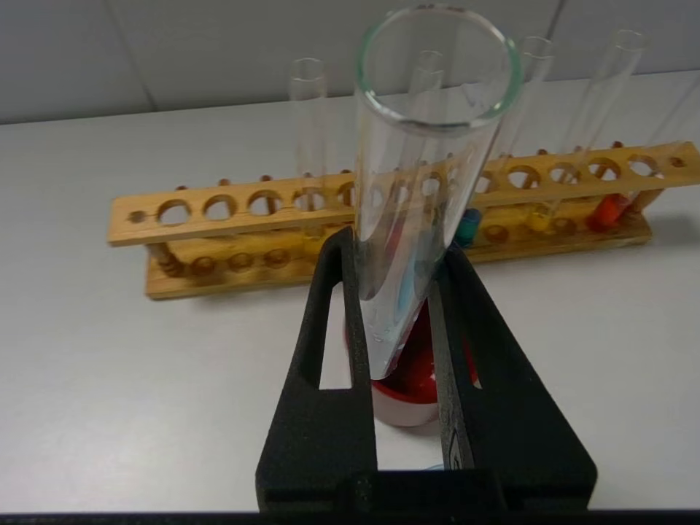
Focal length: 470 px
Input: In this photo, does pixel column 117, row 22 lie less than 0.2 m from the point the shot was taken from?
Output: No
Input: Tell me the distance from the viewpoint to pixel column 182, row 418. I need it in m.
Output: It's about 0.326 m away.
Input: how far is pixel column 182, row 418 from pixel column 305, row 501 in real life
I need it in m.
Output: Just about 0.289 m.
